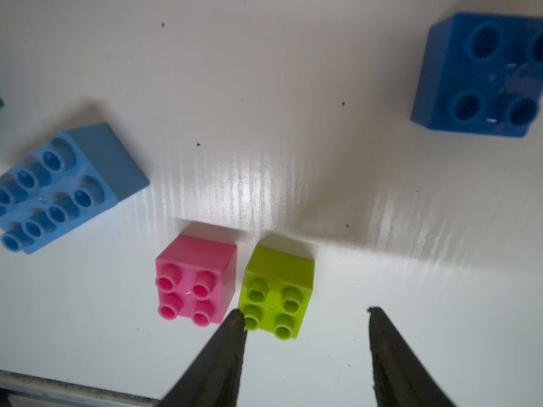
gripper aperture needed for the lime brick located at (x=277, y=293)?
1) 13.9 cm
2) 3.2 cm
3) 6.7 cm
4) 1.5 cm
2) 3.2 cm
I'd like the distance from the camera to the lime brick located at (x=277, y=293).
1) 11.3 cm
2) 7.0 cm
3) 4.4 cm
1) 11.3 cm
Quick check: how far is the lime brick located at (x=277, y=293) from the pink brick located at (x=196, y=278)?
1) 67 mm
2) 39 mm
2) 39 mm
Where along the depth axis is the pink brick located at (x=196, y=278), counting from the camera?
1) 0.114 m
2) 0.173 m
1) 0.114 m
